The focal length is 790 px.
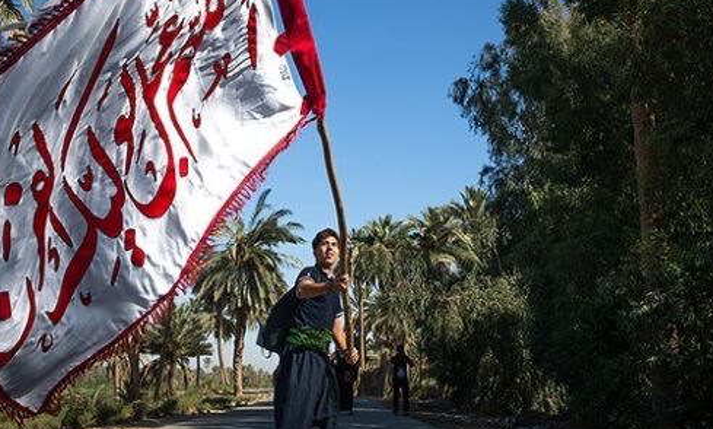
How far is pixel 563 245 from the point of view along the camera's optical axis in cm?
1558

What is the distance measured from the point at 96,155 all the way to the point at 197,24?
3.29ft

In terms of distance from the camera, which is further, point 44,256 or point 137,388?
point 137,388

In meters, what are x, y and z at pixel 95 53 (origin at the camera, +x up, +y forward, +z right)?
(0.88, 4.23, -1.43)

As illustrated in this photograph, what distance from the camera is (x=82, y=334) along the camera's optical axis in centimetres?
381

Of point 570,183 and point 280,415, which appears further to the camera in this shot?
point 570,183

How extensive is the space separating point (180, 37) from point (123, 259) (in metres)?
1.36

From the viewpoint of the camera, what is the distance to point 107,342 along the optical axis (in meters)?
3.80

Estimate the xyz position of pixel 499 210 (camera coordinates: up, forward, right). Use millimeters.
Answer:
(135, 26811, 4732)

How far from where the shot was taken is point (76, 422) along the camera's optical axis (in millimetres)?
19980

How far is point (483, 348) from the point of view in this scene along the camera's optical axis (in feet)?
87.4

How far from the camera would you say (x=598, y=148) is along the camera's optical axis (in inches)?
625

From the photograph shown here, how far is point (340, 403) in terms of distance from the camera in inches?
254

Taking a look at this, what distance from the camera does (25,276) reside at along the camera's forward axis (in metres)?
3.85

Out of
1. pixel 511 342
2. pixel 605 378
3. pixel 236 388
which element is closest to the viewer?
pixel 605 378

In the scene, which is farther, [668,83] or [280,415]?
[668,83]

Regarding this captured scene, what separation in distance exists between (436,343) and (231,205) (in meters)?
27.0

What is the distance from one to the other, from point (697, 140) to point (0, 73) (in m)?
9.04

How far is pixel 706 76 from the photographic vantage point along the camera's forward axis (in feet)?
33.9

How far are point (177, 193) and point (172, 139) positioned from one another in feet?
1.05

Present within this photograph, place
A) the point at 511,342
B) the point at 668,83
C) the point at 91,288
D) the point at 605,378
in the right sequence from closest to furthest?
the point at 91,288, the point at 668,83, the point at 605,378, the point at 511,342

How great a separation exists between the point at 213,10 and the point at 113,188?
126cm

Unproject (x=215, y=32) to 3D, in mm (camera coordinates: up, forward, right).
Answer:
(1072, 4587, -836)
